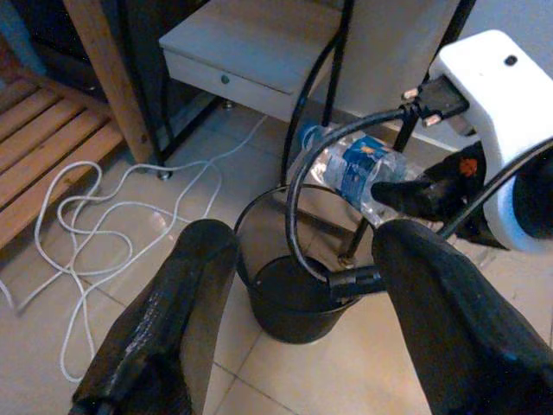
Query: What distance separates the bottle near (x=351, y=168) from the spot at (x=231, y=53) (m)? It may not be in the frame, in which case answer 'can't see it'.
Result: 0.544
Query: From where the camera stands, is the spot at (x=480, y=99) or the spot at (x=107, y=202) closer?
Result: spot at (x=480, y=99)
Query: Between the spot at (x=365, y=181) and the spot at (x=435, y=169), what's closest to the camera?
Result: spot at (x=435, y=169)
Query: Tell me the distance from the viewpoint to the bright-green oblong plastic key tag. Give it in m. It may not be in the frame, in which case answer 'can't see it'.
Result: can't see it
